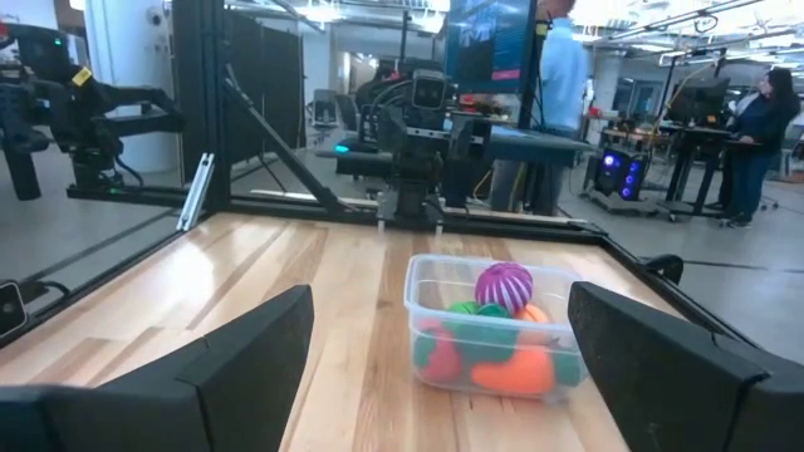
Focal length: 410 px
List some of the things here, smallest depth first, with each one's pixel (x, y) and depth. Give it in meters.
- green toy: [476, 343]; 0.331 m
- green toy: [568, 368]; 0.334 m
- clear plastic container: [450, 350]; 0.339 m
- orange toy: [530, 371]; 0.339 m
- red toy: [436, 358]; 0.345 m
- purple striped ball: [510, 285]; 0.372 m
- green toy: [471, 308]; 0.383 m
- orange toy: [529, 313]; 0.386 m
- silver metal bracket: [195, 199]; 0.683 m
- large monitor: [489, 44]; 1.113 m
- large monitor: [700, 102]; 3.788 m
- black standing desk: [689, 141]; 3.935 m

